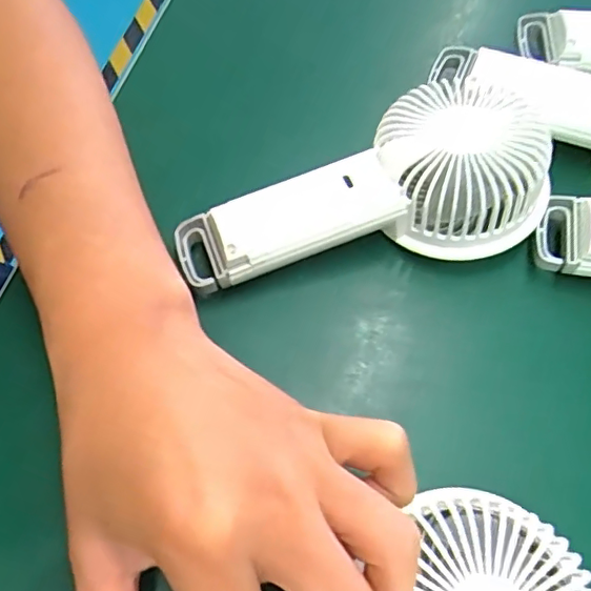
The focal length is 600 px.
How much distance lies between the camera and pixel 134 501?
0.18 meters

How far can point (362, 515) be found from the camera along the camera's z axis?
184mm

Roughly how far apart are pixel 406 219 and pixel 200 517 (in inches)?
6.67

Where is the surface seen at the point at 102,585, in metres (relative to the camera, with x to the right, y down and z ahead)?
(-0.063, 0.095, 0.196)

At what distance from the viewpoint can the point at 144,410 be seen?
7.52 inches

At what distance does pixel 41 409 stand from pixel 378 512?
141 millimetres

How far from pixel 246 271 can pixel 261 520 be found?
0.420 feet

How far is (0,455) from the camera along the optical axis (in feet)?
0.80

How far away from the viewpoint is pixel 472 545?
0.20 metres

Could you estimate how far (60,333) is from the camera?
21.9 cm

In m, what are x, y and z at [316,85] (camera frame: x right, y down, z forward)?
(0.019, -0.198, 0.563)

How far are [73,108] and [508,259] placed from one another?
218mm

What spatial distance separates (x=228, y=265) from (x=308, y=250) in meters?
0.04

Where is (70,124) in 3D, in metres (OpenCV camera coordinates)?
(-0.100, -0.076, 0.267)

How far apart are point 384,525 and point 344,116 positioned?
47.6cm

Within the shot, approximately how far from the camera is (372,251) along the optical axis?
0.958 ft

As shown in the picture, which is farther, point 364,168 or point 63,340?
point 364,168

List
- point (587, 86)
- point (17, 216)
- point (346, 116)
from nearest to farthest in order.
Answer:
point (17, 216) → point (587, 86) → point (346, 116)

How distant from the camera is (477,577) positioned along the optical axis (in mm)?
201

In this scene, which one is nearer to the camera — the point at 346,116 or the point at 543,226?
the point at 543,226

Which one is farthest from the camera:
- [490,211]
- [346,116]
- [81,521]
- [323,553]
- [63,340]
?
[346,116]

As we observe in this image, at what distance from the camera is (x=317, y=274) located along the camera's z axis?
29.3cm

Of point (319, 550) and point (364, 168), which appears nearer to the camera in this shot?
point (319, 550)
